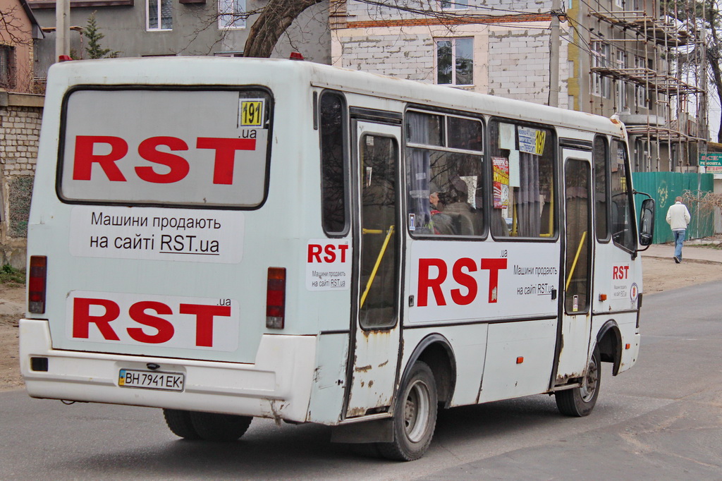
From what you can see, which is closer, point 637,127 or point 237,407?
point 237,407

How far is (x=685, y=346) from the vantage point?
14797mm

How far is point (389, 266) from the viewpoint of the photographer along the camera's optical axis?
23.4ft

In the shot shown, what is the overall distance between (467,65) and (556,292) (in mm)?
32681

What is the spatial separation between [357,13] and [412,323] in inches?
1426

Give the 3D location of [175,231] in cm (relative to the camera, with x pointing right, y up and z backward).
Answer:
(-116, 6, -664)

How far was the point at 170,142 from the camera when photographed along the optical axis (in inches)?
264

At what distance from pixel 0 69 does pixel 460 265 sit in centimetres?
3796

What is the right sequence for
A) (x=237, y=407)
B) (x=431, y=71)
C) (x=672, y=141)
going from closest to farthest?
1. (x=237, y=407)
2. (x=431, y=71)
3. (x=672, y=141)

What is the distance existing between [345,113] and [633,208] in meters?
4.76

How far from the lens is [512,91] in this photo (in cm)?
4059

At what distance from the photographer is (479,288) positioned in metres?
8.11

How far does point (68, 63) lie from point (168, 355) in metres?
2.09

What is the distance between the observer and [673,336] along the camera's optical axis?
1602 cm

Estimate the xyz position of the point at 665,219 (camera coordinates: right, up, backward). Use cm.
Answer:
(1128, 77, -3938)

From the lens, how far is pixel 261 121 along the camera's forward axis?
6520 millimetres

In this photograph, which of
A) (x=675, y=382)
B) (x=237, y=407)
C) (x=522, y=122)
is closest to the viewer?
(x=237, y=407)

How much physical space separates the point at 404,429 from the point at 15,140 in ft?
48.9

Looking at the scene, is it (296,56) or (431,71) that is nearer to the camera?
(296,56)

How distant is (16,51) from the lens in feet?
144

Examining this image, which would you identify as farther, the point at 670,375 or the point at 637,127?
the point at 637,127

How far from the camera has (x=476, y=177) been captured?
8.16m

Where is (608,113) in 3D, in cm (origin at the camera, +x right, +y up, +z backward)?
(1069, 546, -4578)
